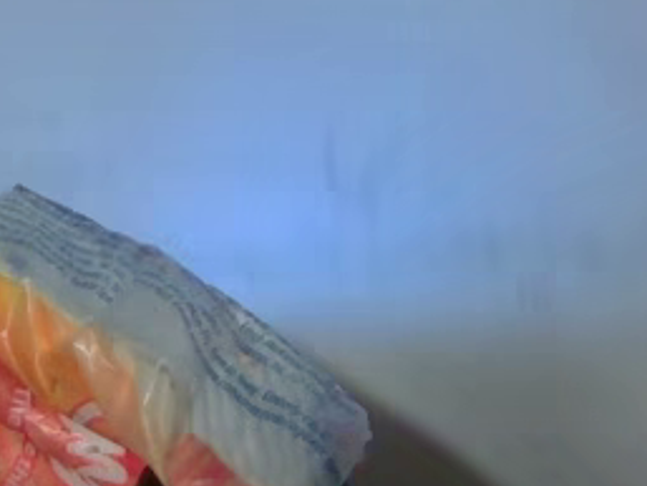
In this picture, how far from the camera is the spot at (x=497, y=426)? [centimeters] approximately 20 centimeters
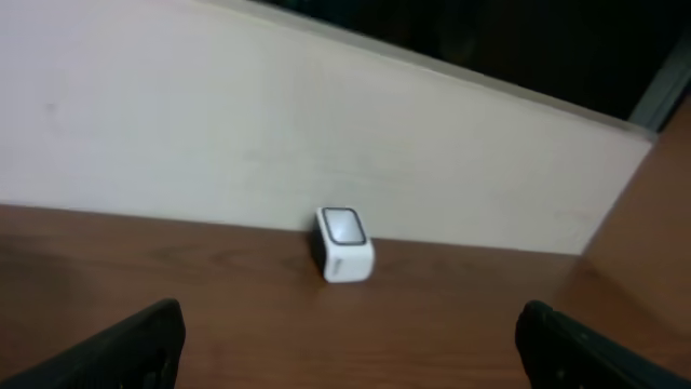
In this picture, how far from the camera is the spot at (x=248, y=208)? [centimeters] approximately 64 centimeters
